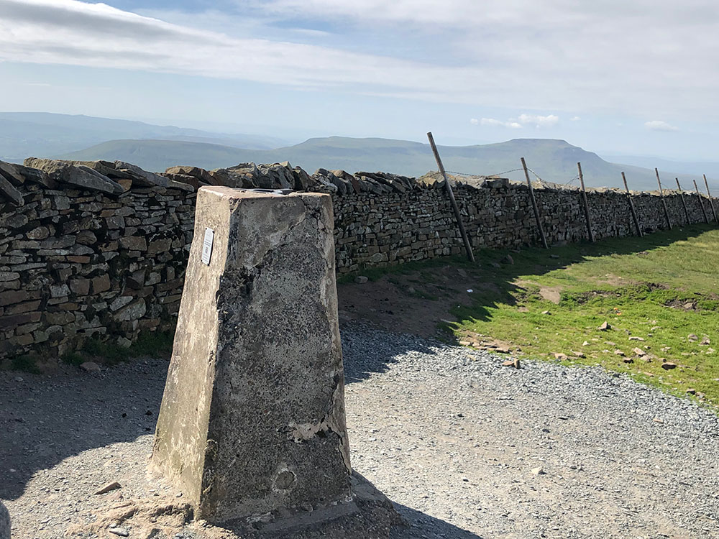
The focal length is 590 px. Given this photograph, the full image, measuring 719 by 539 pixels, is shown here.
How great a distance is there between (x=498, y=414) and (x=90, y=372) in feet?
20.0

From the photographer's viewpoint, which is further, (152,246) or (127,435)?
(152,246)

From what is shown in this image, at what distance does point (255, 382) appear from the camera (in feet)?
15.1

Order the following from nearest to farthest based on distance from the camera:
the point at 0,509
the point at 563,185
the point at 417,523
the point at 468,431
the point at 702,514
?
the point at 0,509, the point at 417,523, the point at 702,514, the point at 468,431, the point at 563,185

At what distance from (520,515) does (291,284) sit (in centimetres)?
351

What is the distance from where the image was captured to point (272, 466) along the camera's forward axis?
4.72 meters

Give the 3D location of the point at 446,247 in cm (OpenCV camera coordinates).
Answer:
(276, -70, 1891)

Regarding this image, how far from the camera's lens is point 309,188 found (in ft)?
45.7

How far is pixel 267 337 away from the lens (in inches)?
181

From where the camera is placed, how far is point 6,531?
3412mm

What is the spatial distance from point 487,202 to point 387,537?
17.3 m

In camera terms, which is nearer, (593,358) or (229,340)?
(229,340)

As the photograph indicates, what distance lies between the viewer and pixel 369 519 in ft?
16.1

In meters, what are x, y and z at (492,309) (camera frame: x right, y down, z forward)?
(3.29, 0.99, 14.74)

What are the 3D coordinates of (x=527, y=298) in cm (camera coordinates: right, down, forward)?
(447, 78, 1584)

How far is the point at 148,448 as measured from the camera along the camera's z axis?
21.4 ft

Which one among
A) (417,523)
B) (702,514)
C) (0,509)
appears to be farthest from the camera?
(702,514)

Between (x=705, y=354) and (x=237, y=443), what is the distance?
10.9 meters

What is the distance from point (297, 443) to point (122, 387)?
475 cm

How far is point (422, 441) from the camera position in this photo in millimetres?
7867

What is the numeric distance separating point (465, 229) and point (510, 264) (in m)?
1.85

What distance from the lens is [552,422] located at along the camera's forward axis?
8914 millimetres

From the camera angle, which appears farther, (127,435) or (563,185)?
(563,185)
